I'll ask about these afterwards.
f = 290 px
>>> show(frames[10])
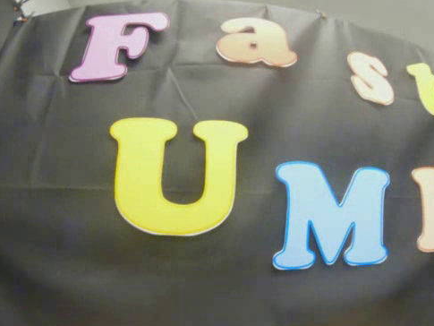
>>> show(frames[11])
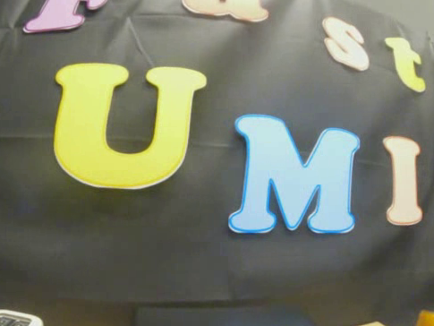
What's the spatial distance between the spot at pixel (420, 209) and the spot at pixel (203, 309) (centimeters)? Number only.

79.6

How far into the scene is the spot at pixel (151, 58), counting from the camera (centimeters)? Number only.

65.4

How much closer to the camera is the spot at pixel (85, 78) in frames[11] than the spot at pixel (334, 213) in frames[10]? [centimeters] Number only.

11.5

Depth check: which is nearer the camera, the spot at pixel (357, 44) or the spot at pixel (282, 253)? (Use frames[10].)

spot at pixel (282, 253)

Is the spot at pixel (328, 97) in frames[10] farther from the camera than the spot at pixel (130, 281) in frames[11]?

yes

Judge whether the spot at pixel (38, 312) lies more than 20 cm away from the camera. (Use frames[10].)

yes

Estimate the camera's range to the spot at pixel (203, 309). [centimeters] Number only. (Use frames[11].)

48.7

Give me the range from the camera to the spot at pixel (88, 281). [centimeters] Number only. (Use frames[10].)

61.3

